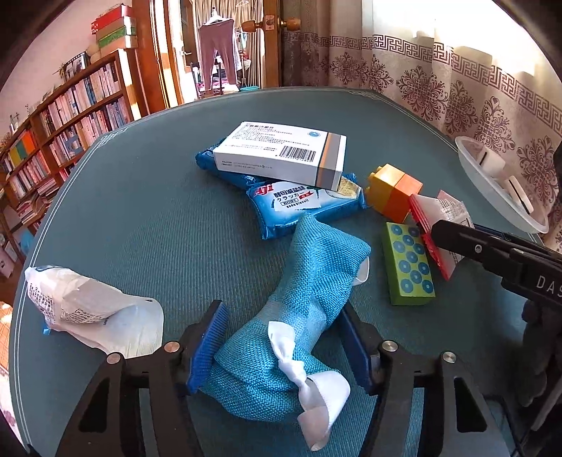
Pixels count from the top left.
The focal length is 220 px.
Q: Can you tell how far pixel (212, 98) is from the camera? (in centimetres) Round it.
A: Approximately 38 cm
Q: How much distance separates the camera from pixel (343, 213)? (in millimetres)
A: Approximately 154 mm
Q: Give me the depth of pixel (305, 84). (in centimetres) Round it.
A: Approximately 75 cm
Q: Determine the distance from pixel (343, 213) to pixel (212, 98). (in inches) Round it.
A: Approximately 17 in
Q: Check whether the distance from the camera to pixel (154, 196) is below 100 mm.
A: No
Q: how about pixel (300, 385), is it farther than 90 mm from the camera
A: No
